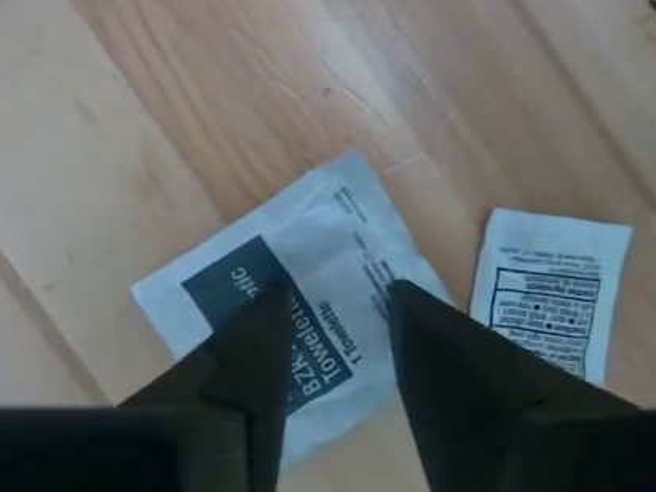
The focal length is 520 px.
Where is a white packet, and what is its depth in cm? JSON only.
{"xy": [321, 240], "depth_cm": 10.4}
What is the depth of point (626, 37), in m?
0.10
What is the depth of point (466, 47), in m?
0.10
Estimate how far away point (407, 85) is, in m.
0.10
